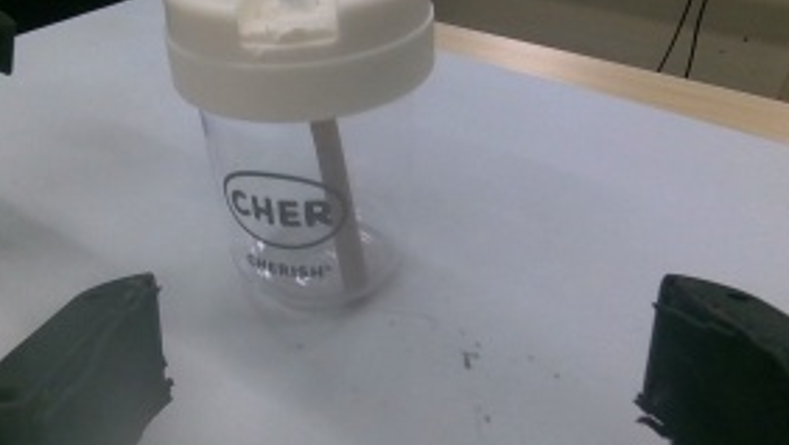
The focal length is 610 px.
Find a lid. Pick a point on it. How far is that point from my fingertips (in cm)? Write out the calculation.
Where the fingertips would meet: pixel (397, 300), depth ~ 11.2 cm
Lid: pixel (297, 15), depth ~ 15.7 cm
Ahead = object depth - fingertip depth = 15.7 - 11.2 = 4.5 cm
Right of the fingertips ~ -2.2 cm
Down from the fingertips ~ -7.1 cm
Distance = sqrt(ahead**2 + right**2 + down**2) = sqrt(4.5**2 + (-2.2)**2 + (-7.1)**2) = 8.7 cm
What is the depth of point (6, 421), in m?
0.06
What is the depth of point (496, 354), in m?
0.21
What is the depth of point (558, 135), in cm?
32.3
